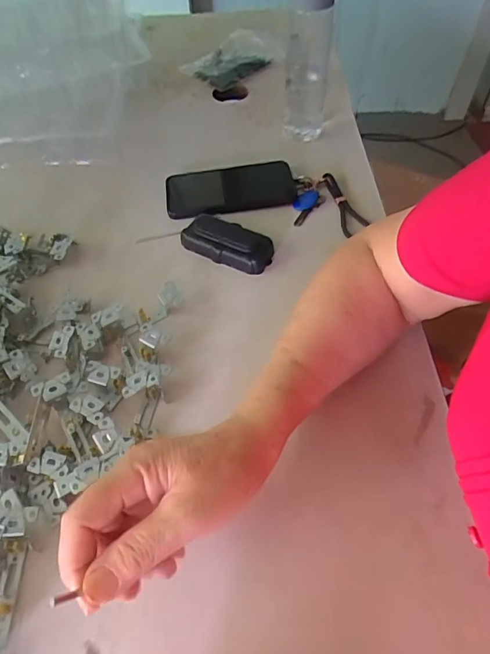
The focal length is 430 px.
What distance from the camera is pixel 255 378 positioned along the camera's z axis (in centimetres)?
41.2

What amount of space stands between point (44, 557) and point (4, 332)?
0.215 metres

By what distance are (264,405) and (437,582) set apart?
0.586 ft

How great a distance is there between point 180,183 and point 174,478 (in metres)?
0.450

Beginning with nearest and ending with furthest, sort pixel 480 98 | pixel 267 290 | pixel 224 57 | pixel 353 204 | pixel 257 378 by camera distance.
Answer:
pixel 257 378, pixel 267 290, pixel 353 204, pixel 224 57, pixel 480 98

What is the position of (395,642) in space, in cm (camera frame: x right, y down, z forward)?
(10.2, 21.4, 29.1)

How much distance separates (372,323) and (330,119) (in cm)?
44.3

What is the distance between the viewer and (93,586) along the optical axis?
226 mm

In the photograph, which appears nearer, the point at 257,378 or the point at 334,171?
the point at 257,378

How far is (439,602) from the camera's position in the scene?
30.0cm

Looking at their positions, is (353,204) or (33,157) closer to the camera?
(33,157)

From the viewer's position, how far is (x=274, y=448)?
11.28 inches

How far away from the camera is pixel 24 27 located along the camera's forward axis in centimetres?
46.4

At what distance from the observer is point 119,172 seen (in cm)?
57.6

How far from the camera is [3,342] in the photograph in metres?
0.417

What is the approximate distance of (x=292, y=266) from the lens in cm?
50.0

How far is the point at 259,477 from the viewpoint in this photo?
0.273 m

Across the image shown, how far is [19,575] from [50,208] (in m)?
0.445

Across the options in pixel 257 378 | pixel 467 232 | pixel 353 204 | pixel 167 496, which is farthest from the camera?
pixel 353 204

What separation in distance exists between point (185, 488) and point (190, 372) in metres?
0.179

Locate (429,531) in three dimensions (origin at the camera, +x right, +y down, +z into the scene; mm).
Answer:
(142, 157, 330)

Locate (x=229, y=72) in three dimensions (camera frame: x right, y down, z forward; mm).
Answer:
(-28, -470, 793)

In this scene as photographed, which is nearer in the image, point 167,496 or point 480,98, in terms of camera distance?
point 167,496
